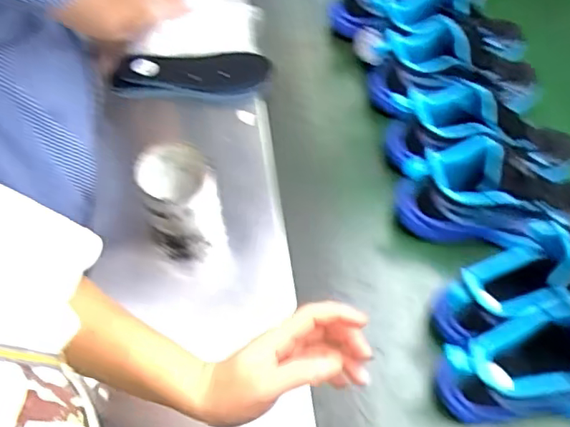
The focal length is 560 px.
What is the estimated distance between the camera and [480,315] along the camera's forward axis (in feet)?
1.930

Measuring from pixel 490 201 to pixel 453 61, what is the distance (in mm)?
219

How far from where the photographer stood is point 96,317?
0.408m

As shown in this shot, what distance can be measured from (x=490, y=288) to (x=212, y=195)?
0.324 metres

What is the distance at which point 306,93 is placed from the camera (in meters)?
0.850

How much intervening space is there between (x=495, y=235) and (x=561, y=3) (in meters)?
0.764

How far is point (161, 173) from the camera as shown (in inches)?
24.87

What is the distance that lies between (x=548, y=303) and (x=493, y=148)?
0.191 m

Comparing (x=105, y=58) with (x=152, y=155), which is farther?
(x=105, y=58)

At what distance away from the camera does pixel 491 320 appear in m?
0.577

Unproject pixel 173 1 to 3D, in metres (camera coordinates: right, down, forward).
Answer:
(-0.173, -0.330, 0.875)

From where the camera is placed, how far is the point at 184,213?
60.2 centimetres

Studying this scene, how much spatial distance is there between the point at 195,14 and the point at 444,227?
522 mm

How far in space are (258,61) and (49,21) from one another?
29.2 centimetres

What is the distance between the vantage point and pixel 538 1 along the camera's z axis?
120.1cm

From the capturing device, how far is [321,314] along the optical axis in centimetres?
39.0

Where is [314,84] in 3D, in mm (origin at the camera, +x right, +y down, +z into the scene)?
(44, -196, 855)

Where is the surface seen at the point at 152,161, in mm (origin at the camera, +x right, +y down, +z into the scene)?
(-149, -58, 632)

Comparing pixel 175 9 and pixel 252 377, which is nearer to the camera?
pixel 252 377

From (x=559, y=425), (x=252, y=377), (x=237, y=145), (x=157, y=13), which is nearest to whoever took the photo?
(x=252, y=377)

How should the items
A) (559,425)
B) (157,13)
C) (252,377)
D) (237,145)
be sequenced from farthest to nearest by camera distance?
(157,13) → (237,145) → (559,425) → (252,377)

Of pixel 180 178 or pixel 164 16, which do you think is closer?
pixel 180 178

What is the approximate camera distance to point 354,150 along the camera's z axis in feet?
2.753
